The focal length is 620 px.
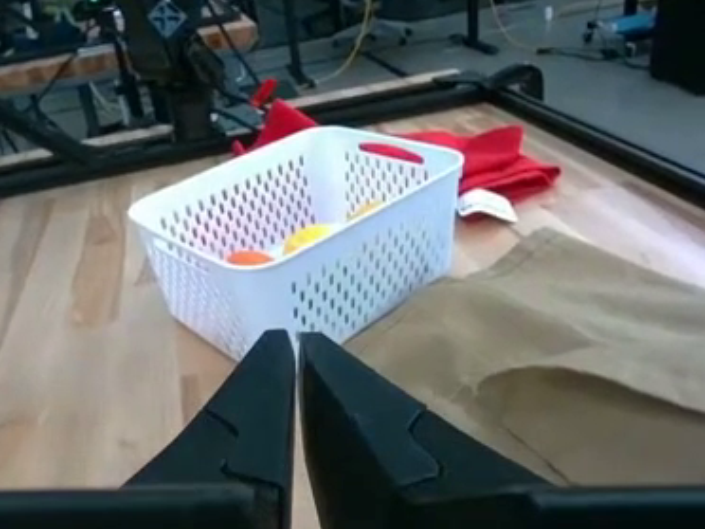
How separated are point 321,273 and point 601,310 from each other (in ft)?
0.523

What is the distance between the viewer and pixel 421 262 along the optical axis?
0.416m

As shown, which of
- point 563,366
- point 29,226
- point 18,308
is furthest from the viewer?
point 29,226

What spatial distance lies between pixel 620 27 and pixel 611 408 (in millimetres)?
4056

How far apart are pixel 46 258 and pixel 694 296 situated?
49.4 centimetres

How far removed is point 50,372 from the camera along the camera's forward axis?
38.7 cm

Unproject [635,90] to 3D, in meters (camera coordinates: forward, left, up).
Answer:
(3.405, -1.431, 0.898)

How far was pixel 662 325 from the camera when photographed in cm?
36.2

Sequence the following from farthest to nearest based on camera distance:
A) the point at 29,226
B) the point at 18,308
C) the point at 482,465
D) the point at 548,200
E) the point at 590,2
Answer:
the point at 590,2 → the point at 29,226 → the point at 548,200 → the point at 18,308 → the point at 482,465

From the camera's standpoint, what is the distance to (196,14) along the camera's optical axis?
68.3cm

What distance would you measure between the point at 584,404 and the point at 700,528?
0.913ft

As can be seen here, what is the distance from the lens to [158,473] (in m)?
0.059

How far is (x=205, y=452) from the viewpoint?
6.4cm

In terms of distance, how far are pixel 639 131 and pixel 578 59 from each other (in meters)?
1.352

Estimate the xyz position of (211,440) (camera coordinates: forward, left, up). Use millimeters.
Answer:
(67, 16, -19)

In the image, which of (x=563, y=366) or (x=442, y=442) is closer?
(x=442, y=442)

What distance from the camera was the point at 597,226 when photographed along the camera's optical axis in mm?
504

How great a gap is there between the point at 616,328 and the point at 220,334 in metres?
0.221

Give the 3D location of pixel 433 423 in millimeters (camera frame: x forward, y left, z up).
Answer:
(73, -9, -18)

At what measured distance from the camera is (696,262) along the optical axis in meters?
0.451

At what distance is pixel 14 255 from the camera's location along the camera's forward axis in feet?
1.786

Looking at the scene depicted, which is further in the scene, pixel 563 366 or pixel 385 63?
pixel 385 63

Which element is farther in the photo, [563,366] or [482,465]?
[563,366]
